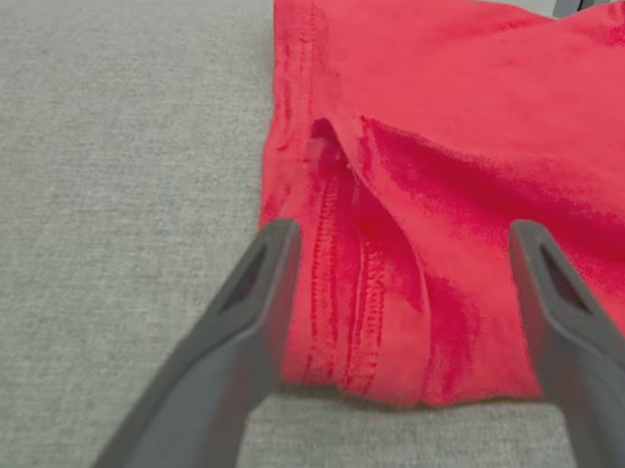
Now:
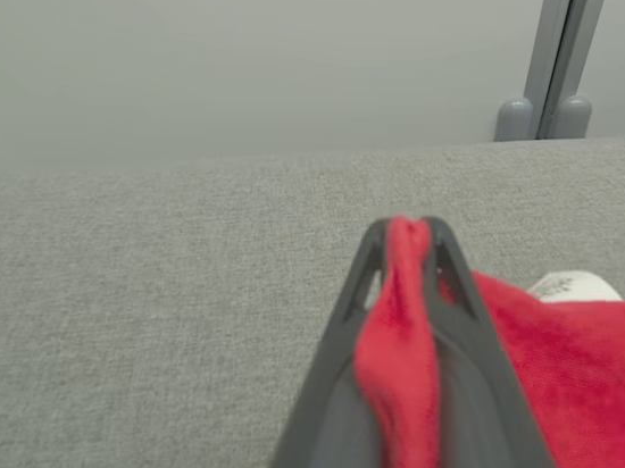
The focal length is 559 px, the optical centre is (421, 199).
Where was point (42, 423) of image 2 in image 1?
[116, 115]
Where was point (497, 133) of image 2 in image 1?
hidden
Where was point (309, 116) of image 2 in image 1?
hidden
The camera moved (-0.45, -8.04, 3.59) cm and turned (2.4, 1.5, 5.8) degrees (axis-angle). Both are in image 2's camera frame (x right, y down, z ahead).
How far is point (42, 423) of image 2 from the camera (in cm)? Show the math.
Same point in image 1: (116, 115)
Lens distortion: too large to triangulate
Estimated depth ≈ 17.0 cm
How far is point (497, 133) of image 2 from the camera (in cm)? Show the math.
Same point in image 1: hidden, so can't triangulate
Estimated depth ≈ 64.5 cm
